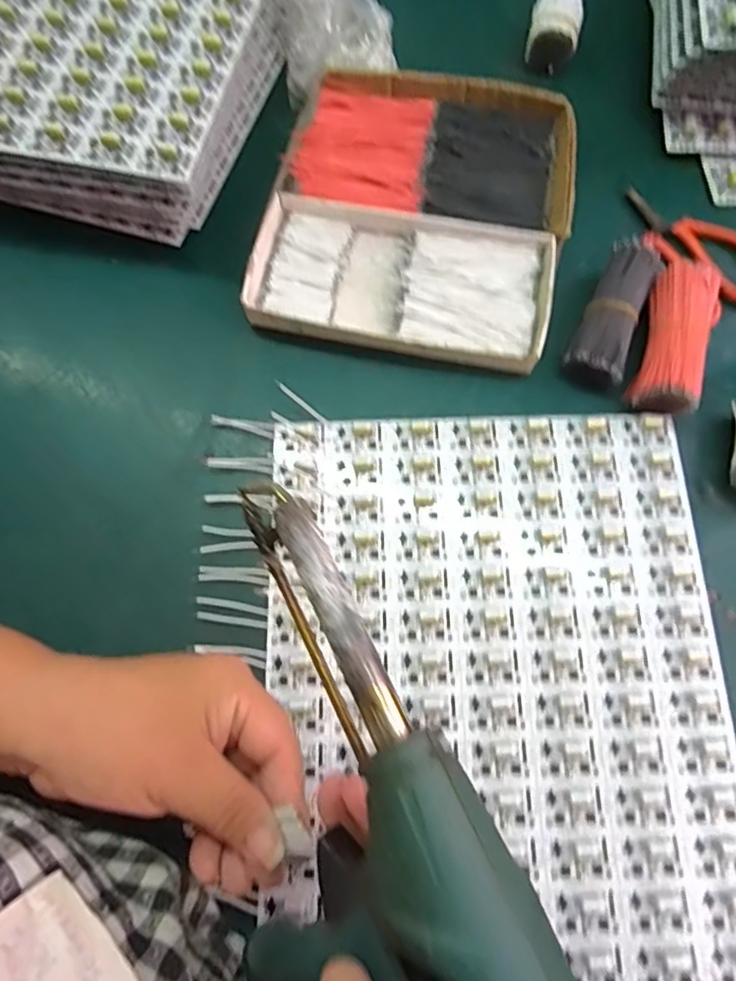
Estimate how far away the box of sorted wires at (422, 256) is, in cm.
37.6
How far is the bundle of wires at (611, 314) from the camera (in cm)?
34.7
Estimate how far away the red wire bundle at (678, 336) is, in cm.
33.9
